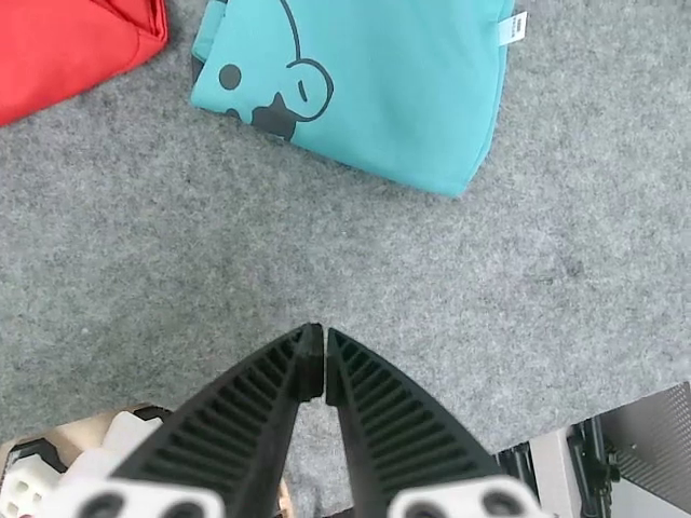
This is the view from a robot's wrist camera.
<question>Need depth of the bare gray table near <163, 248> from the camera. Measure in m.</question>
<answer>0.242</answer>
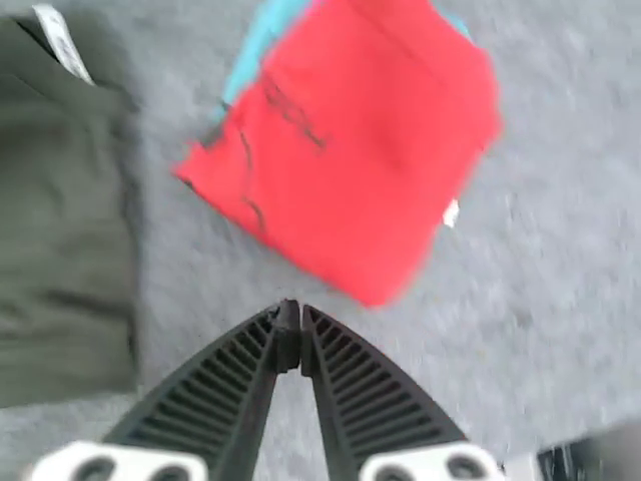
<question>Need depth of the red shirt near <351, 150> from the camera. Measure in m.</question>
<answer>0.264</answer>
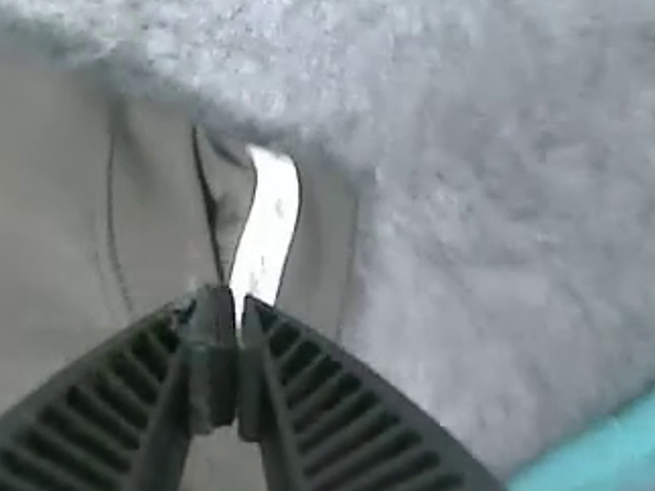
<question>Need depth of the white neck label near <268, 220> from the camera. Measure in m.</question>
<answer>0.208</answer>
